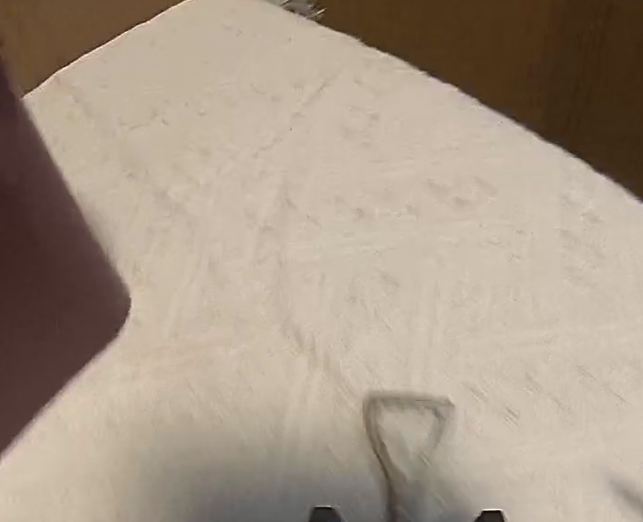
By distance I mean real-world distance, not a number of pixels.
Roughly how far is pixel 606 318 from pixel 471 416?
57 millimetres

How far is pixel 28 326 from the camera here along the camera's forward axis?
0.151 meters

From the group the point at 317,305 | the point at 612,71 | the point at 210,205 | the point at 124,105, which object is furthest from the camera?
the point at 612,71

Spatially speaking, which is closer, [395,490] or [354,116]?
[395,490]

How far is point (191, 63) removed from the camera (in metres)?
0.280

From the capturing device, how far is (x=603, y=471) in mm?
133

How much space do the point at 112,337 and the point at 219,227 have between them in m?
0.054

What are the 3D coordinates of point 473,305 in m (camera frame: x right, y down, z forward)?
(0.047, 0.013, 0.171)

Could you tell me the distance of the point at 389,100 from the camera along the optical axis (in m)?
0.237

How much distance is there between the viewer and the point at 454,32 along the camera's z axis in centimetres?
54.8

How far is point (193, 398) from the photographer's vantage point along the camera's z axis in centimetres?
16.5

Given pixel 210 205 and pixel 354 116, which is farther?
pixel 354 116

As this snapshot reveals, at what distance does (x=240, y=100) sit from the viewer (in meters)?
0.252

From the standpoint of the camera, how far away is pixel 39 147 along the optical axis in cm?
13.5

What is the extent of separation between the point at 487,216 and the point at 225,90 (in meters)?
0.139

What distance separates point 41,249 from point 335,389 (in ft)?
0.306

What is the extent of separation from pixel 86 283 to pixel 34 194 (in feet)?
0.125

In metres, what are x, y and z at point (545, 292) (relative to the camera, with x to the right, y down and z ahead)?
(0.071, 0.008, 0.170)

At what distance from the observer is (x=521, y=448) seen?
0.462ft

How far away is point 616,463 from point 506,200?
10.1 centimetres

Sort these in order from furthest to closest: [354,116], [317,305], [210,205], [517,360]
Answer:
[354,116] > [210,205] > [317,305] > [517,360]

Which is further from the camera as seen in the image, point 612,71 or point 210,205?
point 612,71

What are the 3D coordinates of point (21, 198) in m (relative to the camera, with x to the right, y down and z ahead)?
(-0.077, -0.019, 0.131)
